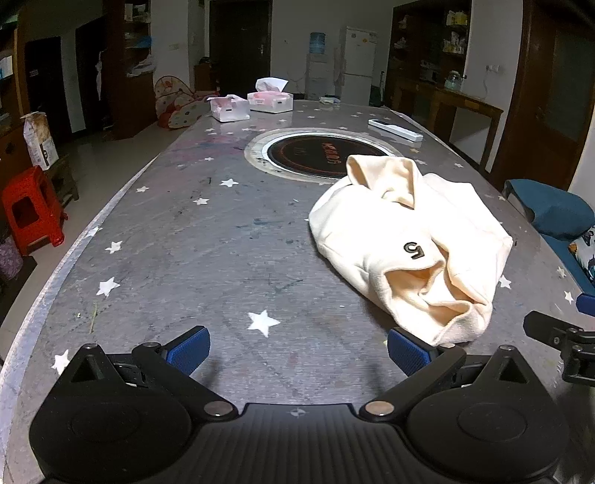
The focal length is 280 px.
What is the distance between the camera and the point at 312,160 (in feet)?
1.523

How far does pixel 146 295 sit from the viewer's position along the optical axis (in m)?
0.217

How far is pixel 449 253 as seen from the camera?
224 mm

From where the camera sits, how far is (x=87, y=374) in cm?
6.9

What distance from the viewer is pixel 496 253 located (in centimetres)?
24.8

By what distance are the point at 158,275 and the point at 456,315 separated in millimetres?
260

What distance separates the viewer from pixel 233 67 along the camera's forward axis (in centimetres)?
372.2

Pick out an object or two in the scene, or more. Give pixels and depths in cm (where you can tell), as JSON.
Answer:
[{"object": "round inset hotplate", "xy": [320, 154], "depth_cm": 48.5}, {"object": "white remote", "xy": [394, 129], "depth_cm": 62.9}, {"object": "red stool", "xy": [29, 209]}, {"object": "cream sweatshirt", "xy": [405, 238], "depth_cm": 22.0}, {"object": "grey star-patterned table", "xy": [186, 253], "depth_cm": 26.1}]

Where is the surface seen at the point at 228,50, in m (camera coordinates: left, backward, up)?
(1.182, -3.510, 3.529)

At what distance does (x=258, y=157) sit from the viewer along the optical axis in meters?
0.456

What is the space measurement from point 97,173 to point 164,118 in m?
1.357

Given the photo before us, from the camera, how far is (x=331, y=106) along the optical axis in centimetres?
86.3

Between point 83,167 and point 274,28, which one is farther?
point 274,28

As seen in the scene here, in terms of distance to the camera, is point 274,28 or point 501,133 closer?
point 501,133

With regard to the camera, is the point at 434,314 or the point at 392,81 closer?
the point at 434,314

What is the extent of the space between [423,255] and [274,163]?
32.3 cm

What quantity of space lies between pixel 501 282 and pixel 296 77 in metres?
4.919

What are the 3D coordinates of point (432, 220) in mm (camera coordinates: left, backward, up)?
(-150, -283, 46)
